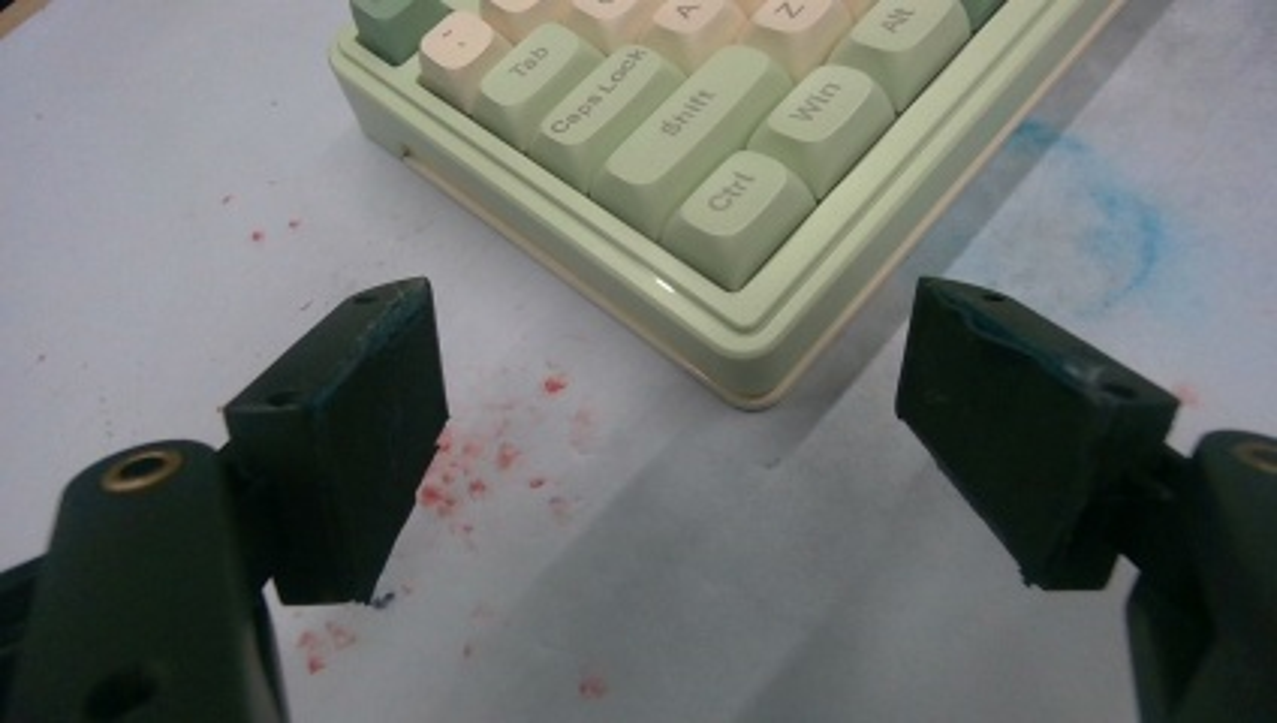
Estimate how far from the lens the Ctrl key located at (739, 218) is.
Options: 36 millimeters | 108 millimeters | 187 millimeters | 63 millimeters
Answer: 108 millimeters
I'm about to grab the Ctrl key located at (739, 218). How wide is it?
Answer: 22 millimeters
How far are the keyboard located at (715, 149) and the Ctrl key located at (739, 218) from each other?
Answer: 18 millimeters
